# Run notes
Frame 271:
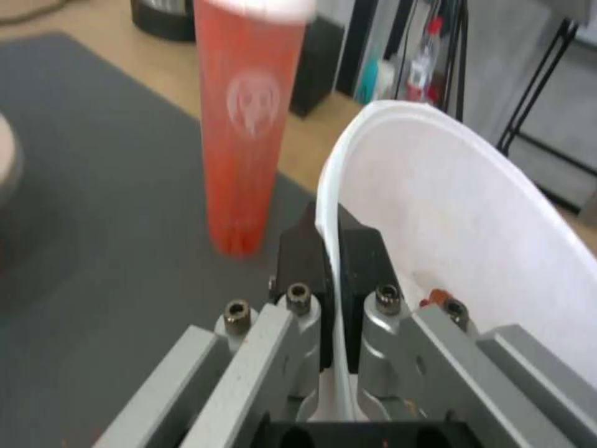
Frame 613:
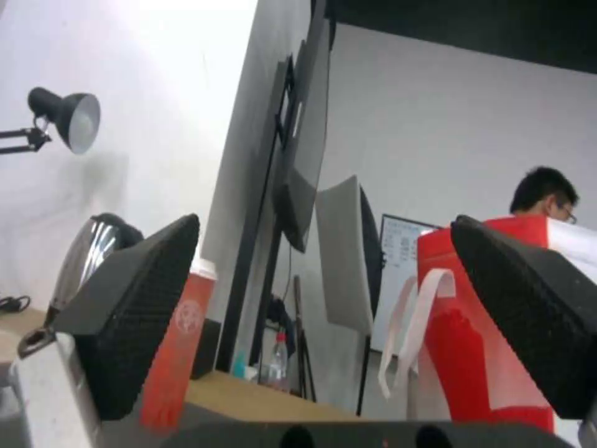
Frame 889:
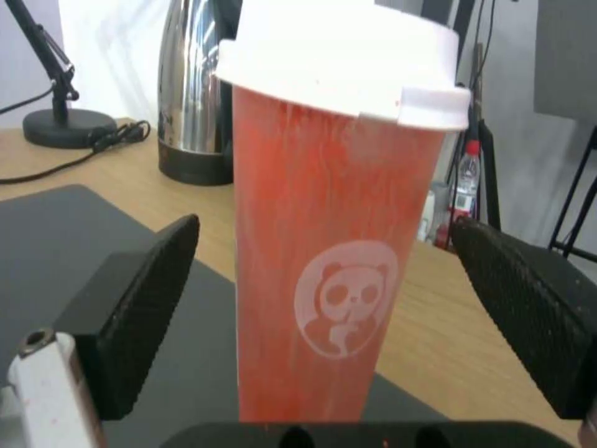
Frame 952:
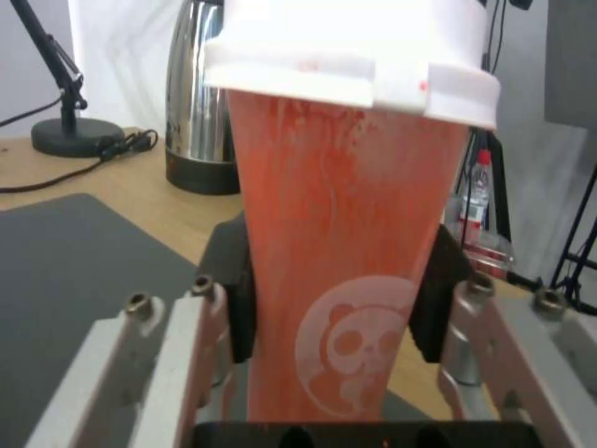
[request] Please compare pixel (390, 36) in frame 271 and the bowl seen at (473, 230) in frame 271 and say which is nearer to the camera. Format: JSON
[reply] {"result": "bowl seen at (473, 230) in frame 271"}
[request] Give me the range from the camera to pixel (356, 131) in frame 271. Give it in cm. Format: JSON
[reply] {"result_cm": 15.1}
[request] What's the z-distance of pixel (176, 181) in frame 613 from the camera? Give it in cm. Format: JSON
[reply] {"result_cm": 89.4}
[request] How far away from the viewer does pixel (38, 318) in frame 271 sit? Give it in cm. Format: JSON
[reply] {"result_cm": 21.7}
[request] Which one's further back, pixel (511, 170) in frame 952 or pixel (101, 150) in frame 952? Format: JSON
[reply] {"result": "pixel (511, 170) in frame 952"}
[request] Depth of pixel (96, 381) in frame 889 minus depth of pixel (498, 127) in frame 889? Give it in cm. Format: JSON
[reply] {"result_cm": -209.3}
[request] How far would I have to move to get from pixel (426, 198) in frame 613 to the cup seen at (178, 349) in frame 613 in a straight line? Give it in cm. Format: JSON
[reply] {"result_cm": 265.3}
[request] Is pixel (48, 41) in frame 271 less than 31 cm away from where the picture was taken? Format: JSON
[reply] {"result": false}
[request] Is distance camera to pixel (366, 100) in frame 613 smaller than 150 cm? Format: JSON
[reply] {"result": false}
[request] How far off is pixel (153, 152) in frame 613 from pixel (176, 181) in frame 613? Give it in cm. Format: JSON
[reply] {"result_cm": 10.3}
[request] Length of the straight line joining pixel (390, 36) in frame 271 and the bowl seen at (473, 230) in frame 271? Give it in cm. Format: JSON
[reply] {"result_cm": 105.0}
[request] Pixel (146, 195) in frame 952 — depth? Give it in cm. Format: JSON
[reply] {"result_cm": 45.8}
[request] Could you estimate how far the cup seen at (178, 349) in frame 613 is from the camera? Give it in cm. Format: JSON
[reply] {"result_cm": 43.1}
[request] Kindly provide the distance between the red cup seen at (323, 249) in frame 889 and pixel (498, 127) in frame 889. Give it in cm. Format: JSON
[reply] {"result_cm": 256.8}
